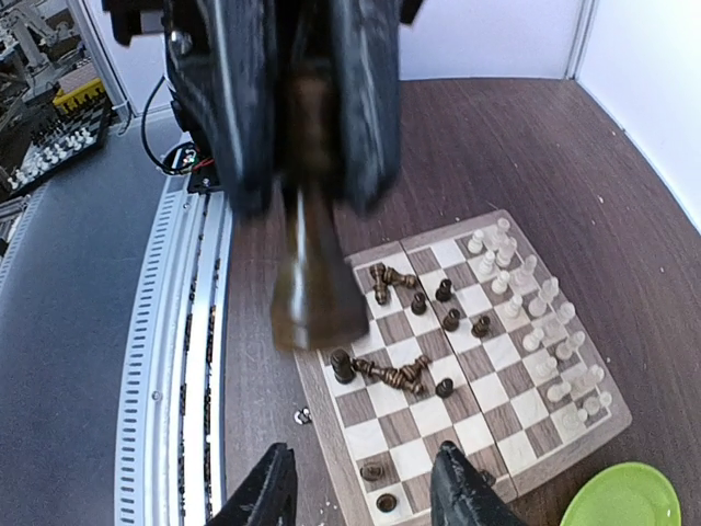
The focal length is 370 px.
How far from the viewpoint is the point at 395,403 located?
12.23 inches

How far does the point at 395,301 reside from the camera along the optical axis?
36.8cm

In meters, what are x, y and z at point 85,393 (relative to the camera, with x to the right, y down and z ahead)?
(-0.320, 0.159, 0.341)

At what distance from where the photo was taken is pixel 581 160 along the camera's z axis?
1.688 ft

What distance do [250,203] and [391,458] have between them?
29.5 centimetres

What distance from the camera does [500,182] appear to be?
1.611 feet

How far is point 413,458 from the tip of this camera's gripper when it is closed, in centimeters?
22.5

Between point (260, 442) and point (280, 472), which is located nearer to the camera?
point (280, 472)

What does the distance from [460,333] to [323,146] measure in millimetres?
318

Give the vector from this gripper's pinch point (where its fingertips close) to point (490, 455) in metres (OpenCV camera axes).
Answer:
(0.113, 0.113, 0.183)

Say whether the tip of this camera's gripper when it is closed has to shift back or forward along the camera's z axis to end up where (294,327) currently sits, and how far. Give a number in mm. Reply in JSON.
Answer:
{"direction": "back", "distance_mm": 37}

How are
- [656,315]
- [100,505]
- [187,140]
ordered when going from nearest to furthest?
[100,505], [656,315], [187,140]

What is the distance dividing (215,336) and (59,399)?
0.233 metres

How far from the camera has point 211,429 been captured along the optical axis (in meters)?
0.327

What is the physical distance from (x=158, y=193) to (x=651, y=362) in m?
0.717

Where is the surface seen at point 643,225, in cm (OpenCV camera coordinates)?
(42.3, -5.1, 43.4)

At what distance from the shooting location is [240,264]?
0.439 m

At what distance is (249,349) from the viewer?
0.376 m

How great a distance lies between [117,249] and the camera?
46.4cm

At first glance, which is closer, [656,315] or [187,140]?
[656,315]

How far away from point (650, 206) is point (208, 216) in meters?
0.668

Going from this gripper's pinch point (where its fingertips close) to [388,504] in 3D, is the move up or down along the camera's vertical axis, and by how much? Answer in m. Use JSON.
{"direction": "down", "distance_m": 0.142}

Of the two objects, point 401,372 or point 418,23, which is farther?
point 418,23

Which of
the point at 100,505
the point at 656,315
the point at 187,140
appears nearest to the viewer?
the point at 100,505

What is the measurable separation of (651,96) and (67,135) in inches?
48.28

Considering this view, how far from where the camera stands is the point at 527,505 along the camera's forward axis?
26.4 centimetres

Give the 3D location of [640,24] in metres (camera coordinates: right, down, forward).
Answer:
(0.526, -0.436, 0.451)
